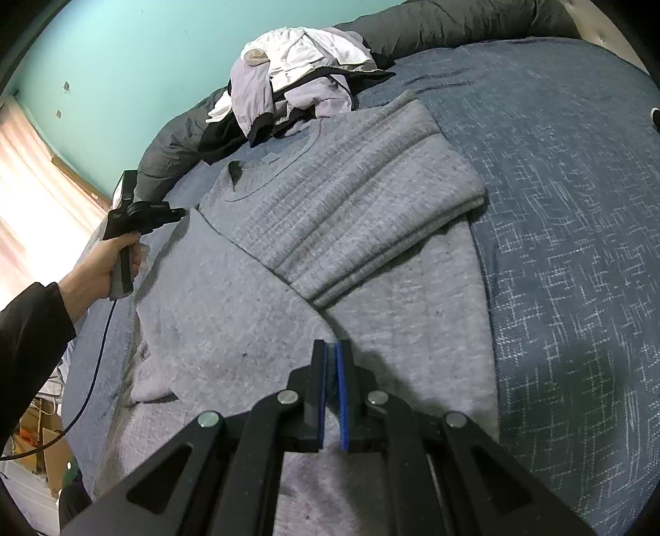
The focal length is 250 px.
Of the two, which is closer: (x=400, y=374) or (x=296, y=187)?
(x=400, y=374)

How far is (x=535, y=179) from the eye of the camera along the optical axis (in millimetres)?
130

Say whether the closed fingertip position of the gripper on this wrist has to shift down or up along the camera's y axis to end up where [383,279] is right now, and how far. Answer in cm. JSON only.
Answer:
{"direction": "up", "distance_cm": 3.9}

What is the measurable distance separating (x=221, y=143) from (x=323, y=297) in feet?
2.17

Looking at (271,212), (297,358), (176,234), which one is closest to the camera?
(297,358)

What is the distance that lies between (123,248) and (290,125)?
0.38 m

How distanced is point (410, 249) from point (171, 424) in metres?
0.25

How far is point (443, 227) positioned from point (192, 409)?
0.720 ft

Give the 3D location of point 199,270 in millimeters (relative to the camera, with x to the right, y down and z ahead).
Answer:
(-143, -14, 251)

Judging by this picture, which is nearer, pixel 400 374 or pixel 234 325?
pixel 400 374

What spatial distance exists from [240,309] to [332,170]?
0.493ft

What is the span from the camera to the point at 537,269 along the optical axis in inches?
4.17

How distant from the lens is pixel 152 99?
796 mm

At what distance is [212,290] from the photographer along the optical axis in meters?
0.21

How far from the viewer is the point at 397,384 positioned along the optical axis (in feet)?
0.38

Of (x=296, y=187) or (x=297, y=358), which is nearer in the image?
(x=297, y=358)

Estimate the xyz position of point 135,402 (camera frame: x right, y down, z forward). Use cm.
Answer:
(-24.4, 15.0, 22.1)

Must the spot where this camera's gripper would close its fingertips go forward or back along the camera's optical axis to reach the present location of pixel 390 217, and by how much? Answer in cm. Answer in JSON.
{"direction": "forward", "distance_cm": 2.1}

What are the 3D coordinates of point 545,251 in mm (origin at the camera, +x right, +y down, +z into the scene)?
(125, -18, 107)

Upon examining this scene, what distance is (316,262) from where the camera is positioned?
0.17 metres

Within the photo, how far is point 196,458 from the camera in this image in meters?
0.05

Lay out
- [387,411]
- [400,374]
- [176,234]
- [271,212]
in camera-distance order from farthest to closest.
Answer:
[176,234], [271,212], [400,374], [387,411]

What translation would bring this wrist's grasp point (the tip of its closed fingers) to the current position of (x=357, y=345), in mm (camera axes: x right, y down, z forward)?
(14, -2, 8)

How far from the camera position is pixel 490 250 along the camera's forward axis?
0.13 metres

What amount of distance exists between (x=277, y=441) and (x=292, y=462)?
0.07 m

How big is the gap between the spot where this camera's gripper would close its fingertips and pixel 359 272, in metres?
0.05

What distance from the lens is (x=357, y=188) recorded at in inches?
7.41
